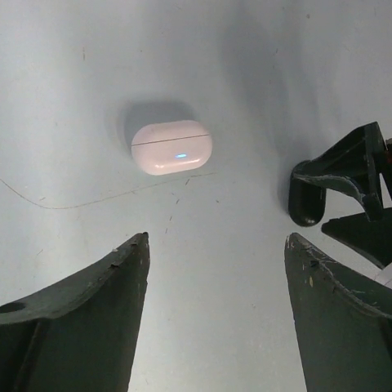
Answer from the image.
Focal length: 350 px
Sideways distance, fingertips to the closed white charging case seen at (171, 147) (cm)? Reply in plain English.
3.6 centimetres to the left or so.
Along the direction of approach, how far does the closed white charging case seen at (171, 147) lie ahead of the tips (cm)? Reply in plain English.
Still 12.2 centimetres.
